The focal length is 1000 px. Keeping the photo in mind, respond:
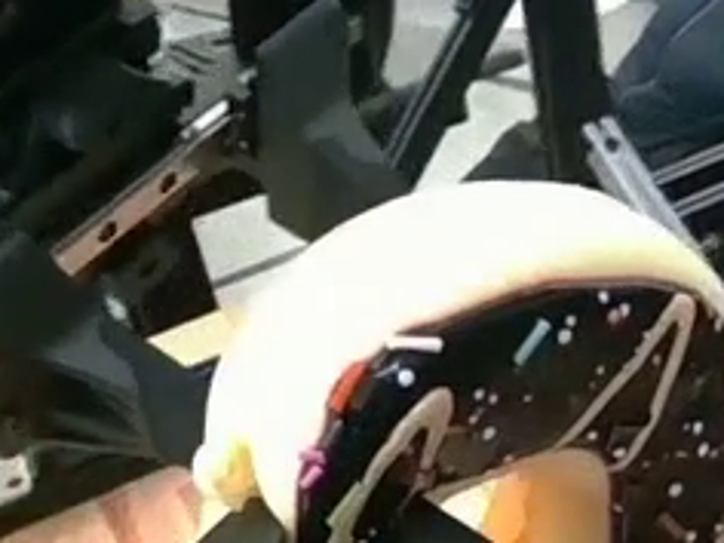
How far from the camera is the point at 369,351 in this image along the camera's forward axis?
0.294 ft

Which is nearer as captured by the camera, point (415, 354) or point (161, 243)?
point (415, 354)

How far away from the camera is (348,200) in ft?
0.758

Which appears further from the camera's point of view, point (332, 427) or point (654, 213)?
point (654, 213)

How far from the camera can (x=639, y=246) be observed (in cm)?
10.3

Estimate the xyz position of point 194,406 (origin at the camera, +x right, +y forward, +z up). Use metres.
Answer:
(-0.033, 0.193, -0.027)

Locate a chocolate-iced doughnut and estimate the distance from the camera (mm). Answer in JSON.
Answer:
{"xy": [529, 458], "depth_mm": 102}

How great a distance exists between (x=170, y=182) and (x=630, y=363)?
163 mm

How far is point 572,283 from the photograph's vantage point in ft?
0.317

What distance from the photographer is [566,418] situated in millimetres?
102

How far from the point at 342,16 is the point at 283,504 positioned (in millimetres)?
174

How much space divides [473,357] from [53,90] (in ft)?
0.515

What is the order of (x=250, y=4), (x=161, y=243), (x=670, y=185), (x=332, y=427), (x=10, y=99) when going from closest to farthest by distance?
(x=332, y=427) → (x=10, y=99) → (x=250, y=4) → (x=161, y=243) → (x=670, y=185)

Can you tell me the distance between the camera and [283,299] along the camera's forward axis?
9.9 centimetres

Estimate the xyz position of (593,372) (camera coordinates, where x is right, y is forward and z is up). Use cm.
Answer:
(2.3, 10.2, -1.0)

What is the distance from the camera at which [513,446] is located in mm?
100

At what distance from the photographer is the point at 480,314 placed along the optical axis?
9.2 centimetres

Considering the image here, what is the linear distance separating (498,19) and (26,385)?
45.6 centimetres
